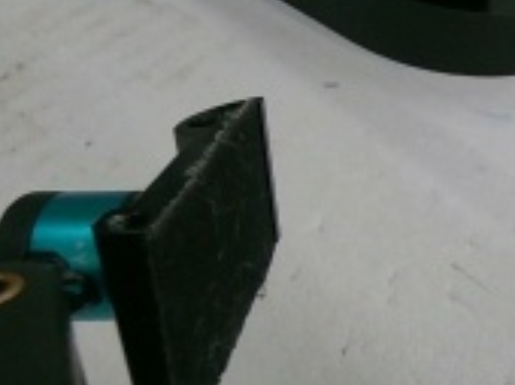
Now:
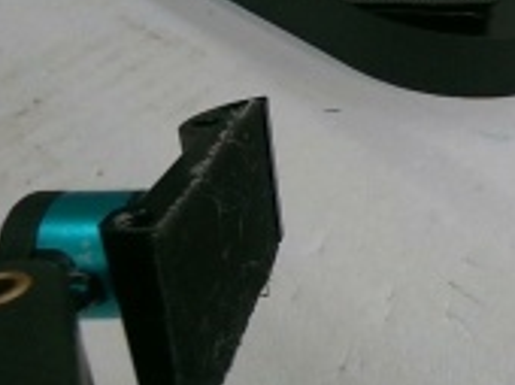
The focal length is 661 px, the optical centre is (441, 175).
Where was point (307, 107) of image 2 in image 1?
[305, 81]
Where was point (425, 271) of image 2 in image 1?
[427, 252]
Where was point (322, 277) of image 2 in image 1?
[322, 257]
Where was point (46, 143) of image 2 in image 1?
[31, 111]
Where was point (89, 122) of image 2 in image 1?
[76, 90]
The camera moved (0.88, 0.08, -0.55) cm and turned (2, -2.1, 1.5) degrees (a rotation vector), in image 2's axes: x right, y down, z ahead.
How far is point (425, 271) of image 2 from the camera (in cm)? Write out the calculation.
Same point in image 1: (427, 252)
Lens distortion: small
Corrected for the turn = (427, 252) rotated by (-2, 2.1, -1.5) degrees = (454, 276)
Shift in x = 454 - 425 = 29 px
Pixels from centre = 454 - 441 = 13 px
Depth = (focal length * move right - pixels from centre * move ahead) / shift = (661 * 0.88 - 13 * (-0.55)) / 29 = (581.68 - (-7.15)) / 29 = 588.83 / 29 = 20.3 cm
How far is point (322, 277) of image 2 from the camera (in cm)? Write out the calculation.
Same point in image 1: (322, 257)
Lens distortion: small
Corrected for the turn = (322, 257) rotated by (-2, 2.1, -1.5) degrees = (349, 283)
Shift in x = 349 - 322 = 27 px
Pixels from centre = 349 - 441 = -92 px
Depth = (focal length * move right - pixels from centre * move ahead) / shift = (661 * 0.88 - (-92) * (-0.55)) / 27 = (581.68 - 50.6) / 27 = 531.08 / 27 = 19.7 cm
